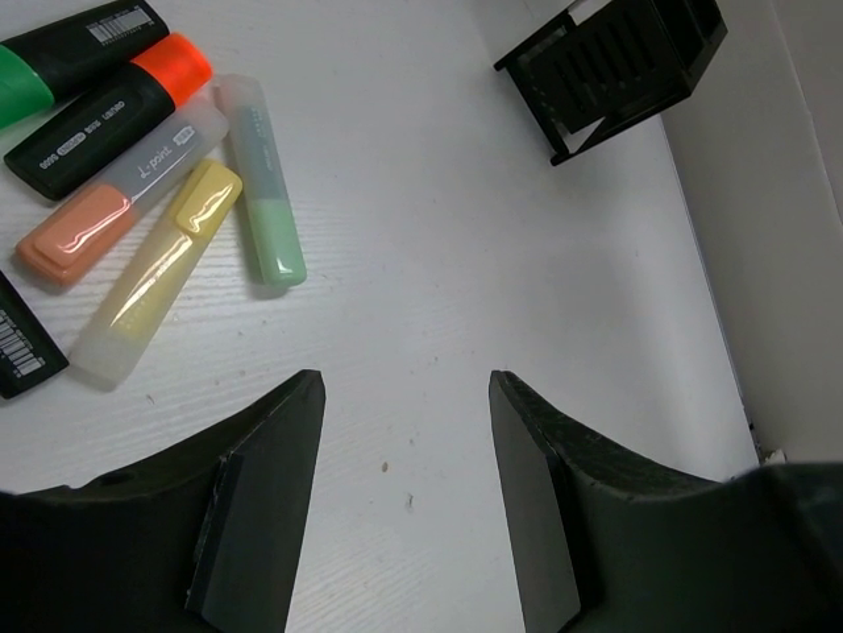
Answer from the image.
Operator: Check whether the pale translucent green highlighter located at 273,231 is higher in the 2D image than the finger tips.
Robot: Yes.
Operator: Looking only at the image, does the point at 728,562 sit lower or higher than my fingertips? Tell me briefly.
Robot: In the image, the point at 728,562 appears lower than the fingertips.
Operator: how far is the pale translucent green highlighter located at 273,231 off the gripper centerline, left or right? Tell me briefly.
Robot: Something like 7 centimetres to the left.
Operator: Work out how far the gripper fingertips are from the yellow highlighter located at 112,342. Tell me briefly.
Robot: About 14 centimetres straight-line.
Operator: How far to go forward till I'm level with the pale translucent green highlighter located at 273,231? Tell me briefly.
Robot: Approximately 12 centimetres.
